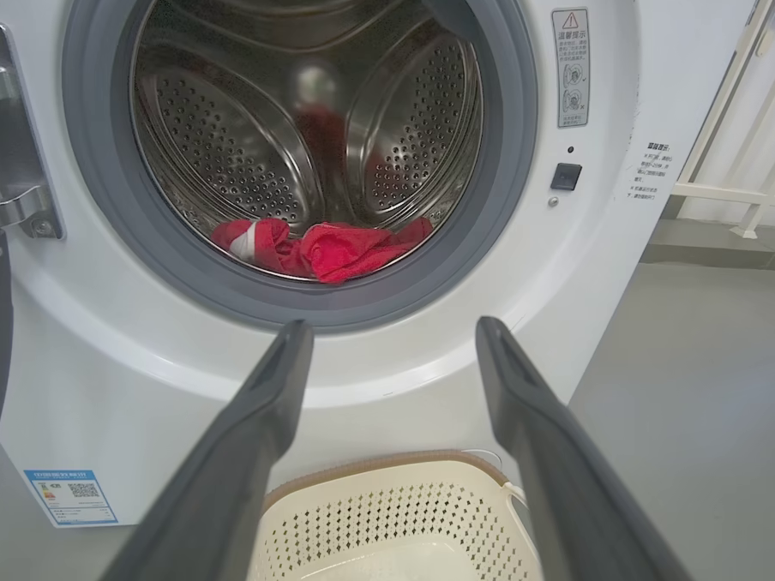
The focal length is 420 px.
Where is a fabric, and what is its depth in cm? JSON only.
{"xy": [341, 252], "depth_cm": 42.7}
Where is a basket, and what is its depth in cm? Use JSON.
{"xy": [405, 515], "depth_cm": 53.2}
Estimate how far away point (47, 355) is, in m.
0.342
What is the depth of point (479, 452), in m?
0.511
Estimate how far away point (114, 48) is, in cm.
25.4
